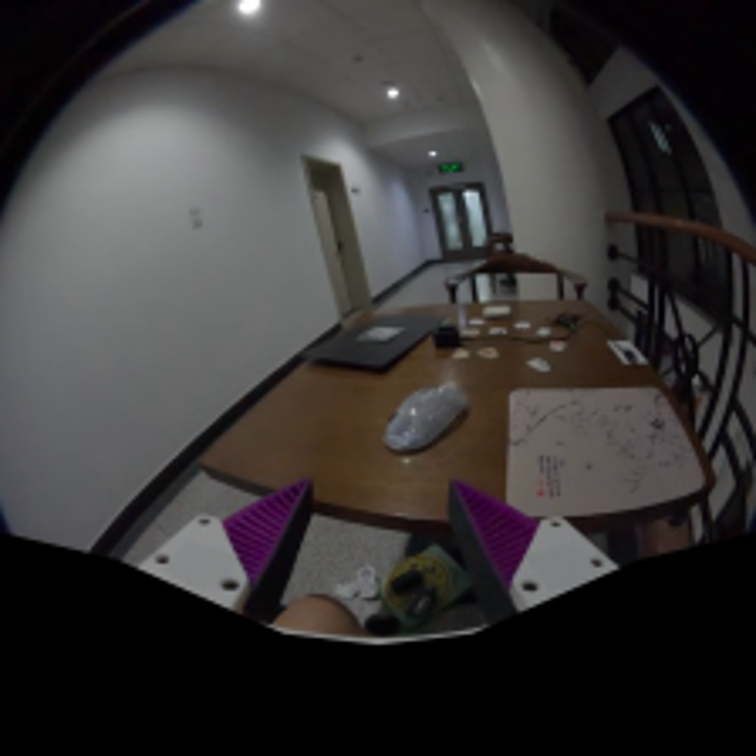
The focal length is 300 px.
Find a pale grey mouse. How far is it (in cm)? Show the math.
Position in the image: (426, 416)
Opposite edges: (406, 399), (440, 433)
Apparent span = sqrt((440 - 406)^2 + (433 - 399)^2) = 48 px
Actual span ≈ 4.3 cm
Depth = focal length * actual span / apparent span = 300 * 4.3 / 48 = 26.9 cm
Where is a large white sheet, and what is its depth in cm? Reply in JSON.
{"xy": [582, 443], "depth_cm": 19.0}
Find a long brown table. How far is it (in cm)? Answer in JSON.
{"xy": [322, 423], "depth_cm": 30.4}
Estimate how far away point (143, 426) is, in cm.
106.0
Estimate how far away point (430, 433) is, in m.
0.242
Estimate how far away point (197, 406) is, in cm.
138.8
